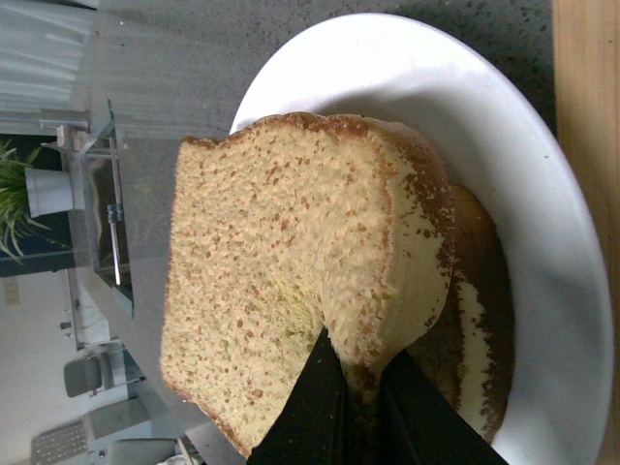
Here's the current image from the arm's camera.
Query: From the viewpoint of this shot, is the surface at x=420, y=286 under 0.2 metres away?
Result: yes
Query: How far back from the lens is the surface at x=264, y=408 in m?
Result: around 0.127 metres
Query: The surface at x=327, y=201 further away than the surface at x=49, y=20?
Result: no
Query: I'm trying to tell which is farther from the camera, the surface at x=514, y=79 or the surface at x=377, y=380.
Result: the surface at x=514, y=79
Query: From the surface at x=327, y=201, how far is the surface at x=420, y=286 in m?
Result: around 0.032 metres
